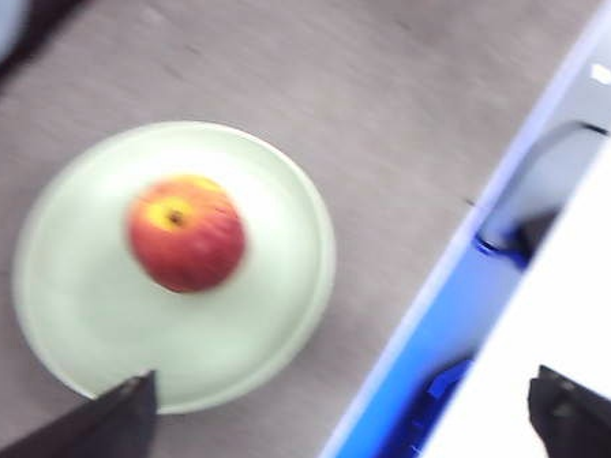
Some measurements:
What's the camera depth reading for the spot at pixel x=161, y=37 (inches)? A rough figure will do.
20 inches
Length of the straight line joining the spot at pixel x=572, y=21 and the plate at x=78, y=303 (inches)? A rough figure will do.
17 inches
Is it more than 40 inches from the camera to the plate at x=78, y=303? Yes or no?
No
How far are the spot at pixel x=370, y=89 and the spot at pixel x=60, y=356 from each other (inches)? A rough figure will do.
12 inches
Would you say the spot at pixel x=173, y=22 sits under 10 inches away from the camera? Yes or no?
No
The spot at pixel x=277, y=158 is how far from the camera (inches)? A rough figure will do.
17 inches
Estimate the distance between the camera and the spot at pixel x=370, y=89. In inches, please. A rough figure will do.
19 inches
